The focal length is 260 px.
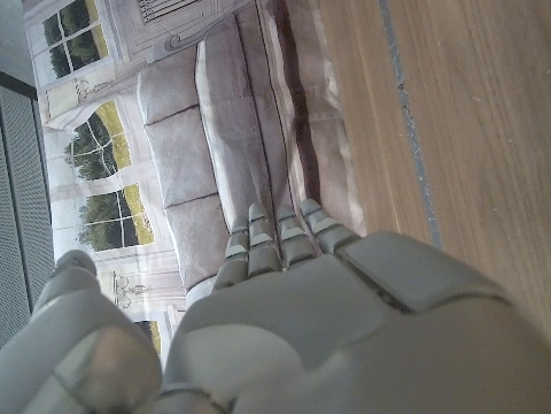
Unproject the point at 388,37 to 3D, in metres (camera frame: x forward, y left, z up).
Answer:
(0.350, -0.136, 0.193)

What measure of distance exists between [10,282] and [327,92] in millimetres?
1513

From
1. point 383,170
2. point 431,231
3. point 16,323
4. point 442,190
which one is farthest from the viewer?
point 16,323

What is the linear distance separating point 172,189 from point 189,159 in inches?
3.08

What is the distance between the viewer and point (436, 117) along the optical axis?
0.938 ft

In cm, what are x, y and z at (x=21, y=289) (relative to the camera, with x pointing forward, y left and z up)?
(104.0, 122.1, -36.3)

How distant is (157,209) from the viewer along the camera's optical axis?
1.935 ft

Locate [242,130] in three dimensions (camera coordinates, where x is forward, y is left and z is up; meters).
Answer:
(0.565, 0.076, 0.155)

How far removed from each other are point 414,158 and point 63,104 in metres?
0.87

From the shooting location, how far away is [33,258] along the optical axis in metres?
1.12

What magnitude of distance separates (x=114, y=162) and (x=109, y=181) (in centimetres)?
6.9

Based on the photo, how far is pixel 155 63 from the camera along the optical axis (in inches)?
23.43

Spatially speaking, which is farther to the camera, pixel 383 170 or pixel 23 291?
pixel 23 291

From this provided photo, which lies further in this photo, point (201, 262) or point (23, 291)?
point (23, 291)

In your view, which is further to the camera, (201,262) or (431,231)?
(201,262)

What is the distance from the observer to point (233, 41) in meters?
0.57

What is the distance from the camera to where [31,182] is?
118.4 centimetres

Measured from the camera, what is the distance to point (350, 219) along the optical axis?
2.009 feet

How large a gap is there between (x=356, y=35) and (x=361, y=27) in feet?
0.07

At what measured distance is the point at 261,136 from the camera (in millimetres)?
572

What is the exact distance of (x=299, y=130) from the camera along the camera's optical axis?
1.938 feet

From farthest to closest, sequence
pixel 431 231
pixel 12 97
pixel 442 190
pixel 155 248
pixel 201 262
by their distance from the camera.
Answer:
pixel 12 97
pixel 155 248
pixel 201 262
pixel 431 231
pixel 442 190

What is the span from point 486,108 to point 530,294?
13.2 centimetres
